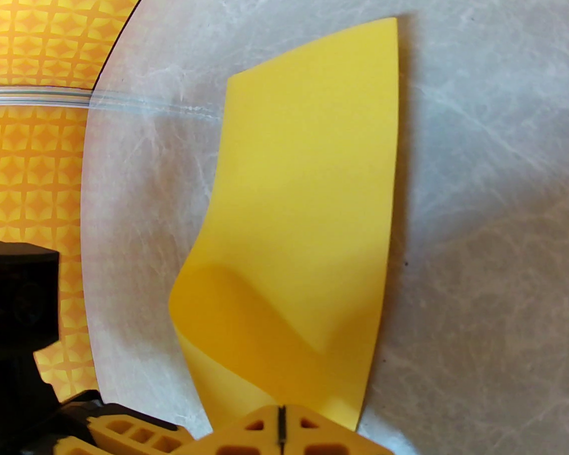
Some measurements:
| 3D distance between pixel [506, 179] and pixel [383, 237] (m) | 0.039 |
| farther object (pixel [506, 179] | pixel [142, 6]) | pixel [142, 6] |
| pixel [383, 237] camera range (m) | 0.092 |
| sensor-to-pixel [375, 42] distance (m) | 0.090 |
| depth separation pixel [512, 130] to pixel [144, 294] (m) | 0.181 |
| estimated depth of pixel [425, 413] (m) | 0.078 |
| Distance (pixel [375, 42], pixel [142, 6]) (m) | 0.394 |
